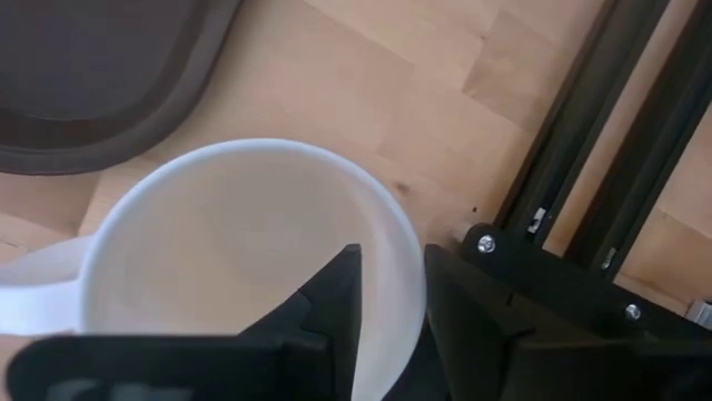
What's the camera's distance to the spot at x=694, y=45 (mm)?
192 millimetres

Seen from the camera, which is farther off, the black frame rail at pixel x=555, y=159 or the spot at x=130, y=168?
the black frame rail at pixel x=555, y=159

What's the depth to the spot at x=518, y=271 (mm)?
183 millimetres

I wonder if the spot at x=485, y=156 is further away from the camera than the spot at x=115, y=144. True or false?
true

Checking: how far is the spot at x=136, y=71 from my camera right now (mm)?
151 millimetres

For this image, determine the depth of the spot at x=60, y=64. Use mm.
147 millimetres

What is the direct line distance between the spot at x=130, y=168 and the black frame rail at pixel x=555, y=159 (mm)?
209 millimetres

Measure how far the spot at x=485, y=156 and the spot at x=60, y=64 are from each other. Use mm.
201 millimetres

